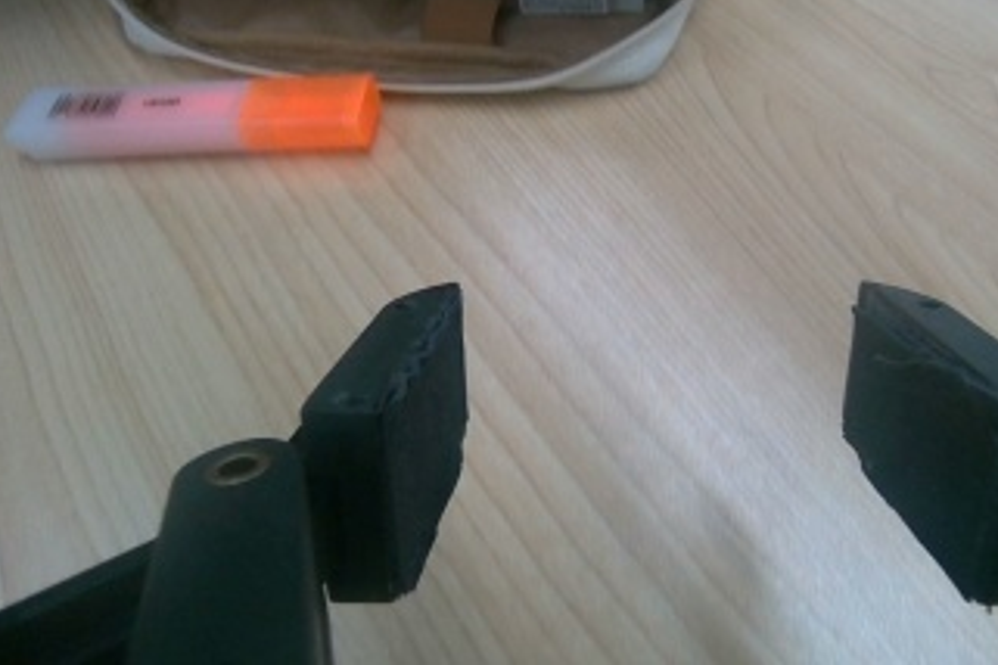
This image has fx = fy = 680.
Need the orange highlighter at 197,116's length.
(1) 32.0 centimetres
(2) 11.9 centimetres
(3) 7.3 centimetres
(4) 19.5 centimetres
2
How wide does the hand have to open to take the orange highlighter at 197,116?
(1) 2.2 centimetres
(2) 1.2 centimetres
1
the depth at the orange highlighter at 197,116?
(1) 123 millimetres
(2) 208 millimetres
2
